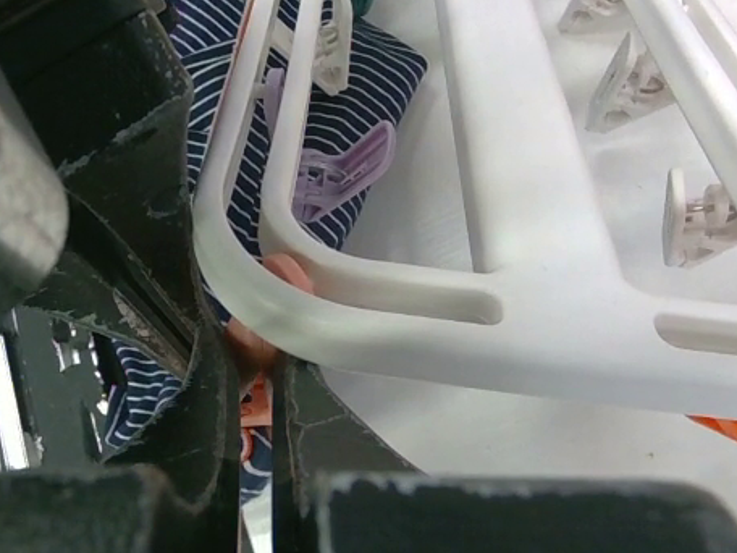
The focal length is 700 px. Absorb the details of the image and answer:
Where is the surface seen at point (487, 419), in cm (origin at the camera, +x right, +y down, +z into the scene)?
(4.7, 5.8, 29.4)

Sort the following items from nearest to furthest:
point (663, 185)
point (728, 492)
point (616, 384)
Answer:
point (616, 384)
point (728, 492)
point (663, 185)

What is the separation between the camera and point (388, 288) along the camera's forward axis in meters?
0.13

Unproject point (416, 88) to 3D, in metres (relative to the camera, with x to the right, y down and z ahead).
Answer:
(0.022, -0.089, 0.336)

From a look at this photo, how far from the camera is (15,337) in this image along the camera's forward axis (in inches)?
13.18

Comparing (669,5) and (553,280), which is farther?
(669,5)

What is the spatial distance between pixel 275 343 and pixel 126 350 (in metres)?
0.22

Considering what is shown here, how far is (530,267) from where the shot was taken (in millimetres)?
142

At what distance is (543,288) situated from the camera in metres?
0.14

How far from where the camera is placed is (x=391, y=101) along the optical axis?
312 mm

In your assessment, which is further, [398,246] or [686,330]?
[398,246]

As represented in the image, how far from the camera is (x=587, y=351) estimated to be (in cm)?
12.9

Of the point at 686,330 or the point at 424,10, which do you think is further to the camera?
the point at 424,10

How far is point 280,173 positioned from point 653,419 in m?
0.20

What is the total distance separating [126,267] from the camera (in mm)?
130

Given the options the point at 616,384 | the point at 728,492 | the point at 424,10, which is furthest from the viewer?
the point at 424,10

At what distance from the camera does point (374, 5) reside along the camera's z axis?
35.3 centimetres

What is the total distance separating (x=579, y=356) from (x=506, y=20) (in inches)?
4.33

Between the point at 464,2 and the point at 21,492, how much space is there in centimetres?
19.7

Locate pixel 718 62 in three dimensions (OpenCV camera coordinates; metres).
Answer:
(0.090, -0.056, 0.195)

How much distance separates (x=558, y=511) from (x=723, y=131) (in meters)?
0.17

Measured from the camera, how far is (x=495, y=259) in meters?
0.14

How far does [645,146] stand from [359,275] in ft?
0.74
